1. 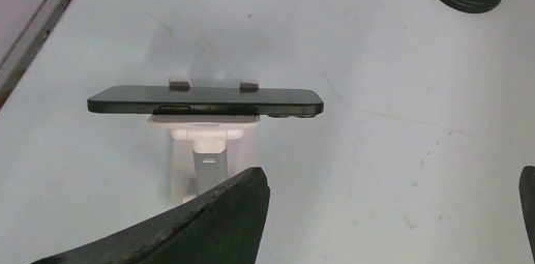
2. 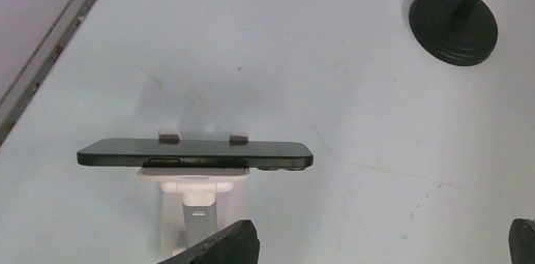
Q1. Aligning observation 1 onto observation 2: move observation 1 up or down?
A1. down

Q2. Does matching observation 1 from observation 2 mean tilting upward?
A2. no

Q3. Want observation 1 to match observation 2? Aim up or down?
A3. up

